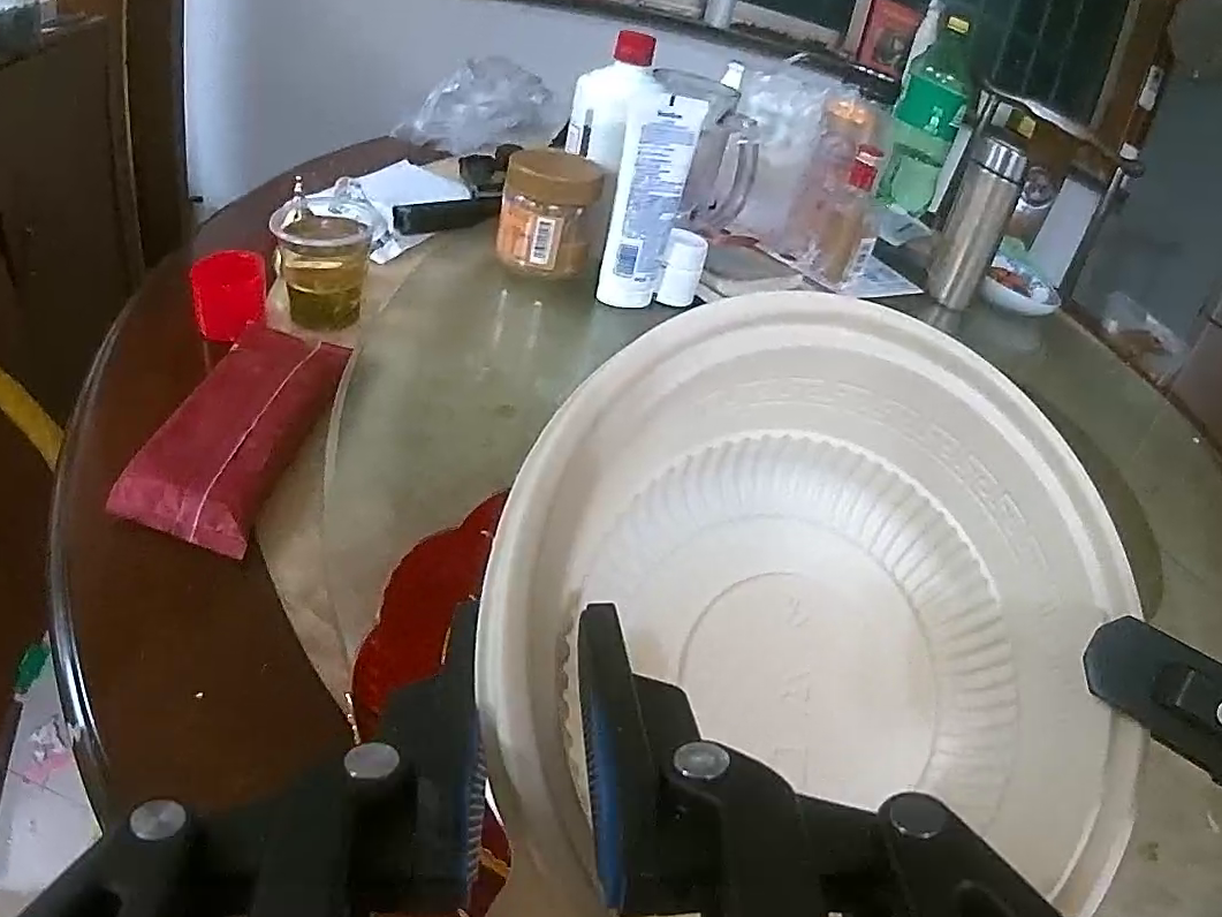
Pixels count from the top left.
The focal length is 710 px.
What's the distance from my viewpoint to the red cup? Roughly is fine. Approx. 427mm
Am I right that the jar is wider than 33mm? Yep
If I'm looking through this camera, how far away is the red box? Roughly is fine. Approx. 349mm
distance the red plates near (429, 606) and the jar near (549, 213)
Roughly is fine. Approx. 320mm
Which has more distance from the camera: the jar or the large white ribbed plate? The jar
